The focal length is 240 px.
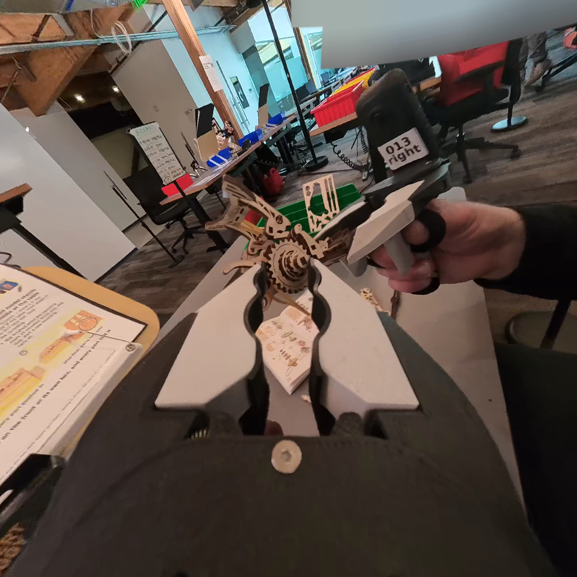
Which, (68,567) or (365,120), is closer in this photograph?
(68,567)

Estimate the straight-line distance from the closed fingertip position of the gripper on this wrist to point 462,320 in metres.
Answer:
0.335

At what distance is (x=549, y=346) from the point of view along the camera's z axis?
2.765 feet

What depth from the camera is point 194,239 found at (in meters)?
3.591

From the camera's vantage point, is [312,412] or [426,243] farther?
[312,412]

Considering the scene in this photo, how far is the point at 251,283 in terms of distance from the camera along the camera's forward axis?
11.1cm

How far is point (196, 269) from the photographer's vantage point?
2.737 metres

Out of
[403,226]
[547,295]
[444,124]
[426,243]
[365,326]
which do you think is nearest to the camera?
[365,326]

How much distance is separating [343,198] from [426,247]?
1.720 feet

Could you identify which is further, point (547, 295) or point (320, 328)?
point (547, 295)

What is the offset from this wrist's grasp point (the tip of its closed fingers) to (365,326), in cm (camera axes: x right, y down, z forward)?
(2.8, 2.9, -6.5)

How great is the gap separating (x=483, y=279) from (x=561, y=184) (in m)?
1.889

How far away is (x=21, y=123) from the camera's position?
4.862m

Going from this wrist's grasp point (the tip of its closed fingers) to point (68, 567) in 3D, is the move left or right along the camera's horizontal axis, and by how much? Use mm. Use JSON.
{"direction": "left", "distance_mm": 33}

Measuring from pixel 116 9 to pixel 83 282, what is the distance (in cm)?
571.7

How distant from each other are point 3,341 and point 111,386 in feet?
0.483

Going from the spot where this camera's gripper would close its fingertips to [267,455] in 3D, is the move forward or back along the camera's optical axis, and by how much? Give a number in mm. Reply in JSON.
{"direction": "back", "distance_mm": 102}

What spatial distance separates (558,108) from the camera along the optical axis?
6.787 ft

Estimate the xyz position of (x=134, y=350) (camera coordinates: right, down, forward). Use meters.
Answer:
(-0.217, 0.087, 0.342)

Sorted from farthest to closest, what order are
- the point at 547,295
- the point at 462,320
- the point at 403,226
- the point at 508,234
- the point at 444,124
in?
the point at 444,124, the point at 462,320, the point at 547,295, the point at 508,234, the point at 403,226

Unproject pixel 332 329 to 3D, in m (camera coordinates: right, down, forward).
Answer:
(0.016, 0.015, 0.086)

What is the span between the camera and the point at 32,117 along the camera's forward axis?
15.999 feet

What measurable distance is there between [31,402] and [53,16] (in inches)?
250.51

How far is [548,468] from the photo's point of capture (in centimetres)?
22.4

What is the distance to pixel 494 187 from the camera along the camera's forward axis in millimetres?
1641

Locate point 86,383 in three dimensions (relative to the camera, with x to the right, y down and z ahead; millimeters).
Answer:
(-259, 122, 310)

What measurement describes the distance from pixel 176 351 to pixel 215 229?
0.298 ft
